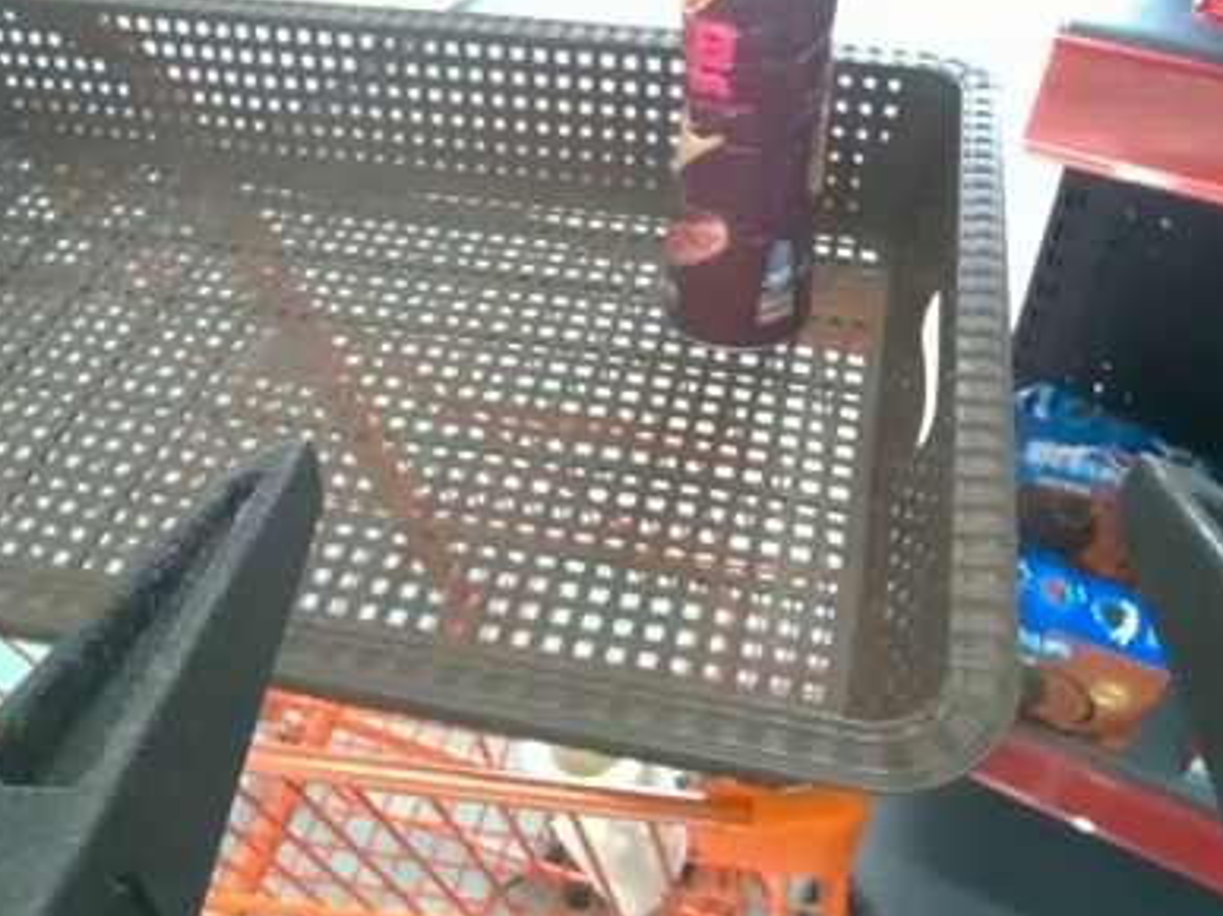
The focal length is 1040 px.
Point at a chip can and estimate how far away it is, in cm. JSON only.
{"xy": [750, 153], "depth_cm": 35.7}
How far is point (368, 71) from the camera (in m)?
0.492
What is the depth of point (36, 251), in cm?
48.3
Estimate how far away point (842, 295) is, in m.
0.455
